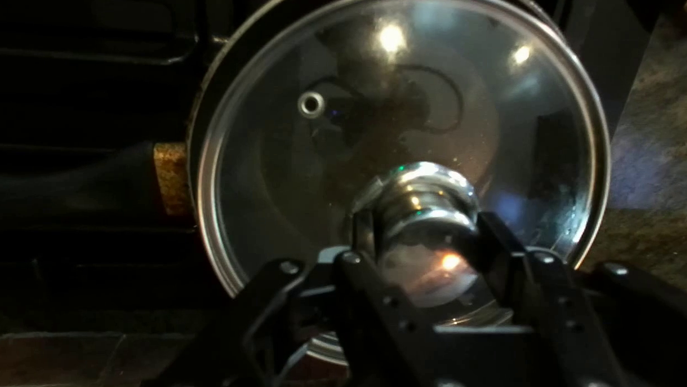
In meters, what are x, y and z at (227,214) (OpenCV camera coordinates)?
(-0.055, 0.010, 0.193)

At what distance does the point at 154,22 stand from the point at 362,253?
18.8 centimetres

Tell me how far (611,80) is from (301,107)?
0.246 m

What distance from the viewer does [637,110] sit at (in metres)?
0.310

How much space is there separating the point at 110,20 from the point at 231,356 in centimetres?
21.8

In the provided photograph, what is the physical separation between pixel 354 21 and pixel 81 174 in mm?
141

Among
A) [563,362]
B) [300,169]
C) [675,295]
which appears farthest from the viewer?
[300,169]

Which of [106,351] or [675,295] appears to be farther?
[106,351]

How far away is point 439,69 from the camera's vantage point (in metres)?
0.174

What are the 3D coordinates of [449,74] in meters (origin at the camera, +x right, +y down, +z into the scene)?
(0.046, -0.051, 0.175)

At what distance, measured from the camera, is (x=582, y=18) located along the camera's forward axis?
246 mm

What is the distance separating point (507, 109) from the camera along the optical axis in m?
0.184

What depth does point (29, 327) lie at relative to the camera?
0.352 m

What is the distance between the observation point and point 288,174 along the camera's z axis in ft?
0.625

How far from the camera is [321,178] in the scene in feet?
0.628

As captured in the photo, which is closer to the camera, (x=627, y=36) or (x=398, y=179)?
(x=398, y=179)

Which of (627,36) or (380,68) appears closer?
(380,68)

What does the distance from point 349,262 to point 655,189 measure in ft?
1.137

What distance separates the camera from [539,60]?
0.565 ft

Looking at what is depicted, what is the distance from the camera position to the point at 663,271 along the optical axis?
0.391 meters

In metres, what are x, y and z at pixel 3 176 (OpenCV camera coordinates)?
(-0.152, -0.008, 0.184)

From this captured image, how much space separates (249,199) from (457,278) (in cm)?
10.1

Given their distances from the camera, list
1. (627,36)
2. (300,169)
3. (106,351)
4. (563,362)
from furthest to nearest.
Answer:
(106,351), (627,36), (300,169), (563,362)
